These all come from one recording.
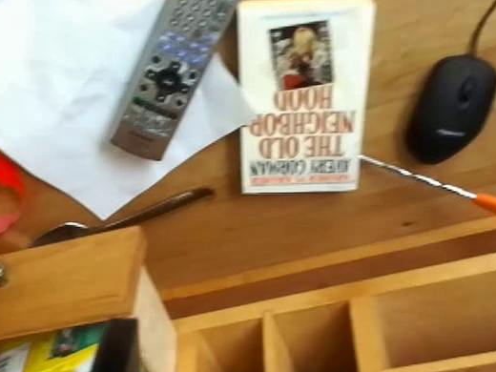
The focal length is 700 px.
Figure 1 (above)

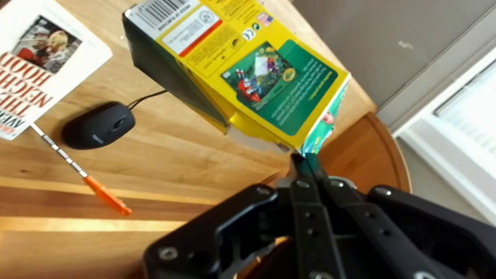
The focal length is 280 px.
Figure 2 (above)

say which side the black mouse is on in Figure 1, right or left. right
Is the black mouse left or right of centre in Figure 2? left
